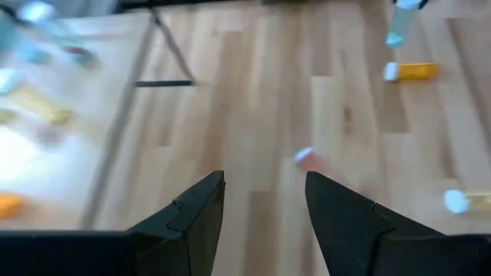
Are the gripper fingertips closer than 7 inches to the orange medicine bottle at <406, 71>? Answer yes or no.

no

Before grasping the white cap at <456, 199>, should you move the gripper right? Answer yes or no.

yes

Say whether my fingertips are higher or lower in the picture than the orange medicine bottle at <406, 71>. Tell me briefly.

The fingertips are lower in the picture.

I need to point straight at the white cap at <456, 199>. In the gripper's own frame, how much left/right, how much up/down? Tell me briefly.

Move 0.233 meters to the right and 0.108 meters down.

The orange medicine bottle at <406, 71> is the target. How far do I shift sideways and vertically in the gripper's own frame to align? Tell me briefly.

Go 0.224 meters to the right and 0.026 meters up.

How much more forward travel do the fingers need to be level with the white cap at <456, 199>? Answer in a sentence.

The white cap at <456, 199> lies ahead of the gripper tips, along the gripper axis, by 0.150 meters.

